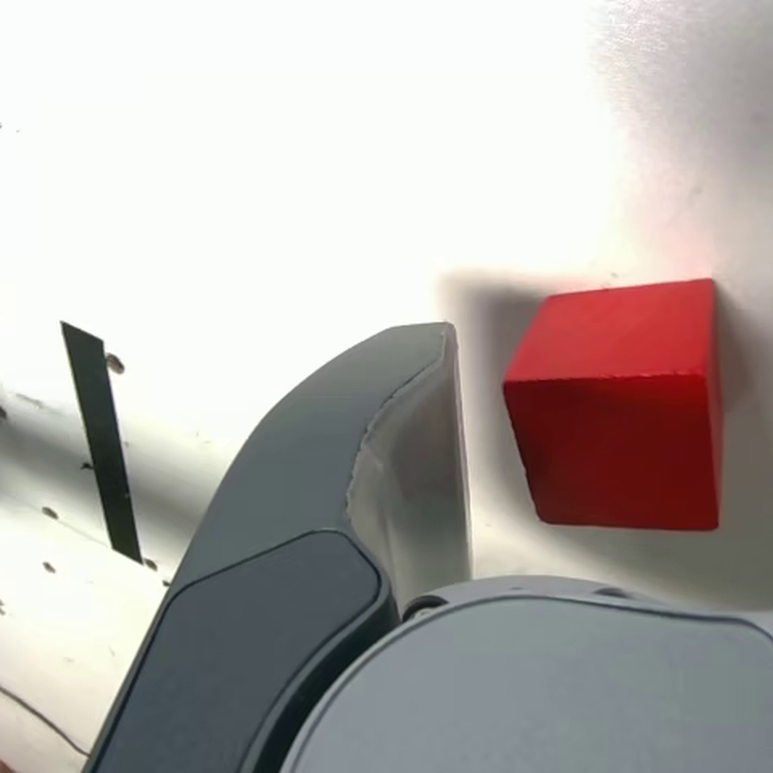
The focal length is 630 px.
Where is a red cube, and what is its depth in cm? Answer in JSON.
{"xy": [612, 374], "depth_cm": 12.1}
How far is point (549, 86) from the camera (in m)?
0.132
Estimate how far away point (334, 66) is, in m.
0.146
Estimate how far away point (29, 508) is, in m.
0.342
